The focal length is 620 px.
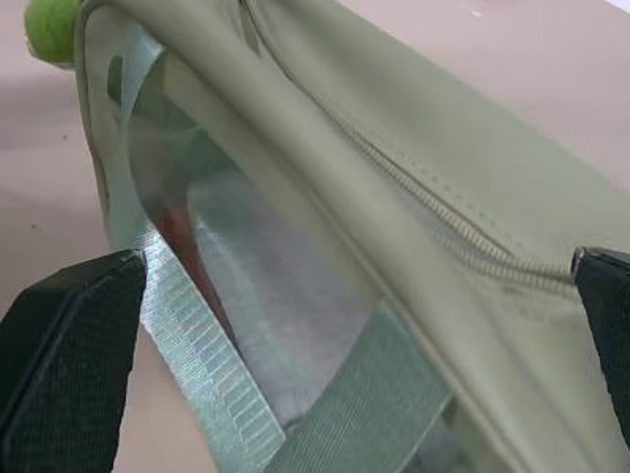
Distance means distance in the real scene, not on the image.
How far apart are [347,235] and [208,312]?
9.5 centimetres

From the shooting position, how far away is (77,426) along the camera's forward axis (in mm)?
71

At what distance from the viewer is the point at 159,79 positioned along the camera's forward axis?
0.187 metres

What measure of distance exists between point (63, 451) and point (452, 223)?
0.393 feet

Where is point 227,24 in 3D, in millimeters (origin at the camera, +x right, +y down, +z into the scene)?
(-25, -61, 177)

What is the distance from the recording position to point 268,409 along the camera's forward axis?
0.206 meters

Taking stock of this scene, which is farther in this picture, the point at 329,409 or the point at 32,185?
the point at 32,185

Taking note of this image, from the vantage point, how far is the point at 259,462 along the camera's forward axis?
8.15 inches

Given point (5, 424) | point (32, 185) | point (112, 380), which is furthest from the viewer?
point (32, 185)

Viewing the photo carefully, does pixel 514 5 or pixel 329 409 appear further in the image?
pixel 514 5

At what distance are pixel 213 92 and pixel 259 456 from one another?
0.119 m

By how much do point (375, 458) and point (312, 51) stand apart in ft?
0.420

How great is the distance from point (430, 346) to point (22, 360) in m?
0.082

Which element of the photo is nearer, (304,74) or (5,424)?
(5,424)

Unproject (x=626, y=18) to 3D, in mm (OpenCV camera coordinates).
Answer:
(363, -255, 718)

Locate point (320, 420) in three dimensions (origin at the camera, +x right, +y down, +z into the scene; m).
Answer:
(0.001, 0.042, 0.146)

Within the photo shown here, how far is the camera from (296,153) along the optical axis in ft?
0.477

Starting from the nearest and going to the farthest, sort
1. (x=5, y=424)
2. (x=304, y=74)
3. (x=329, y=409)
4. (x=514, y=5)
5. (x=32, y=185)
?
(x=5, y=424)
(x=329, y=409)
(x=304, y=74)
(x=32, y=185)
(x=514, y=5)

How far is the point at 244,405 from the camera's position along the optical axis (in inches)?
8.30

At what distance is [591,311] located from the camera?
0.098 metres

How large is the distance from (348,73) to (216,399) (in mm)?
121

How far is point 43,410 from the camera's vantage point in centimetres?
6.3

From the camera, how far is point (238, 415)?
0.214 metres
